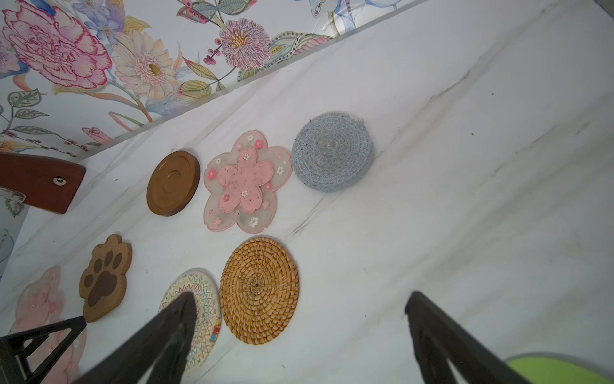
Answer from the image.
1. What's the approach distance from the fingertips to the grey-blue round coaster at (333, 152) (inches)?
7.8 in more.
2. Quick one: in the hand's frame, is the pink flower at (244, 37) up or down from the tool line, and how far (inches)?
The gripper's vertical error to the pink flower at (244, 37), expressed in its own frame, is 5.0 in up.
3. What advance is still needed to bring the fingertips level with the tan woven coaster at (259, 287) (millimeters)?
It's 113 mm.
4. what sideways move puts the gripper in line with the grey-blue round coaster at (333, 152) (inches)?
About 1.9 in to the right.
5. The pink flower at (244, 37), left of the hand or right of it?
Looks like left.
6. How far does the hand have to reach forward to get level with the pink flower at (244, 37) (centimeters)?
38.0 cm more.
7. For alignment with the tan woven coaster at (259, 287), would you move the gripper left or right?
It's left for the tan woven coaster at (259, 287).
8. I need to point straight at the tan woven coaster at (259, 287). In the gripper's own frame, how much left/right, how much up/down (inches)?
Move 1.8 in to the left and 5.2 in down.
